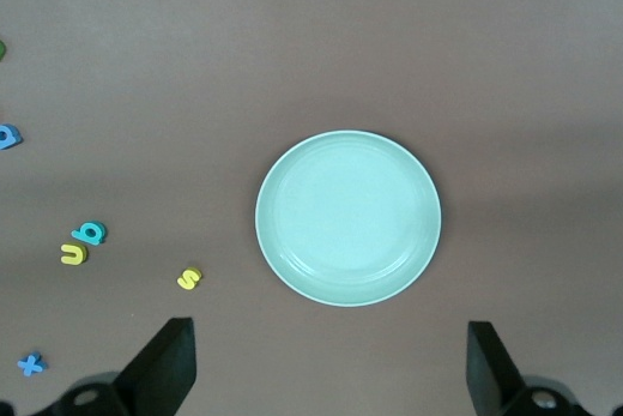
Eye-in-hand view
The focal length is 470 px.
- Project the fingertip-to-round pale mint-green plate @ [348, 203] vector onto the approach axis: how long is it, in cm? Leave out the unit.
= 34.7
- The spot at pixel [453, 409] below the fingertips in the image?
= yes
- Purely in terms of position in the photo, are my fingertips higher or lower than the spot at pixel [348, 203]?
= lower
